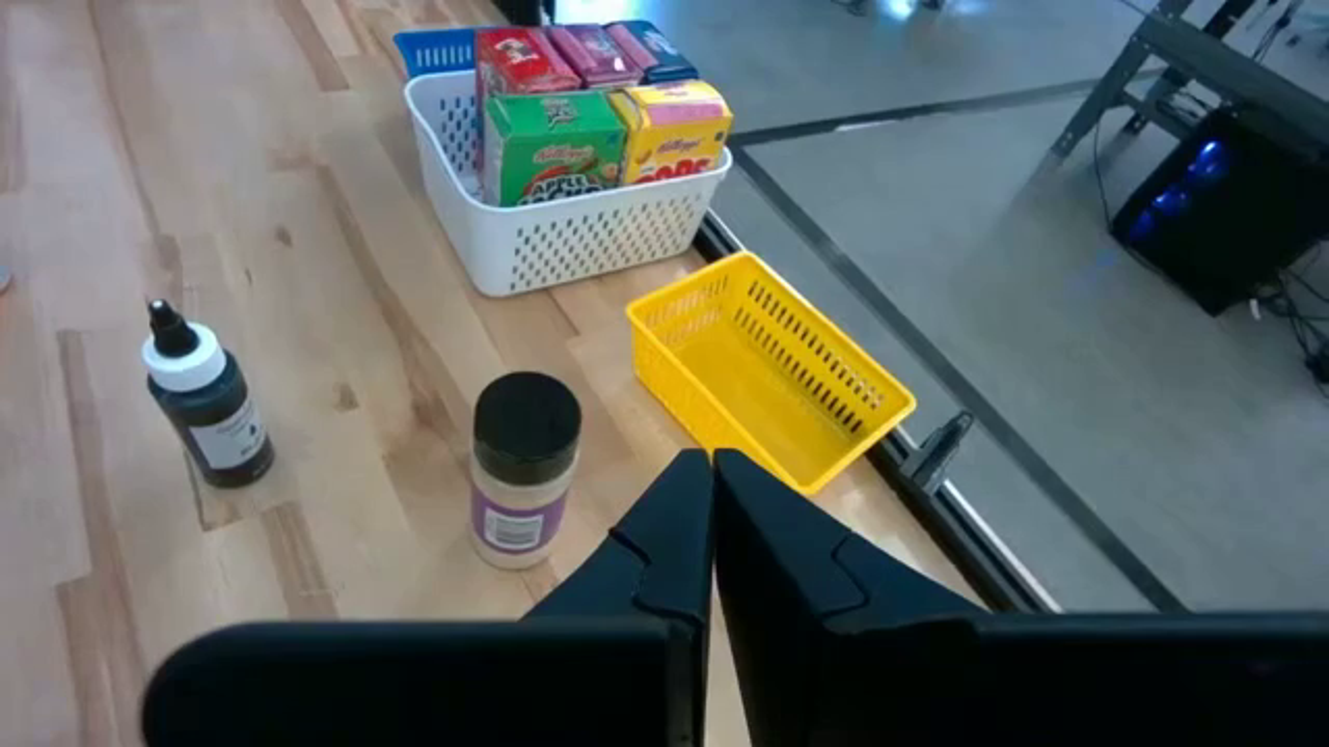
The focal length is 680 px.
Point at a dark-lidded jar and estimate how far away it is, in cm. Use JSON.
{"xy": [528, 411], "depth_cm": 28.0}
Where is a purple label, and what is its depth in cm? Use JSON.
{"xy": [513, 530], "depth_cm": 31.8}
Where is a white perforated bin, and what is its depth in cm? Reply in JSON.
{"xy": [543, 245], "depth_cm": 42.5}
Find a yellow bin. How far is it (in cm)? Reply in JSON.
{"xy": [777, 393], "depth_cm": 45.5}
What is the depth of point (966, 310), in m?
1.92
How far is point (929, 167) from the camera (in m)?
2.37
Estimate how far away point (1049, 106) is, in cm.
286.6
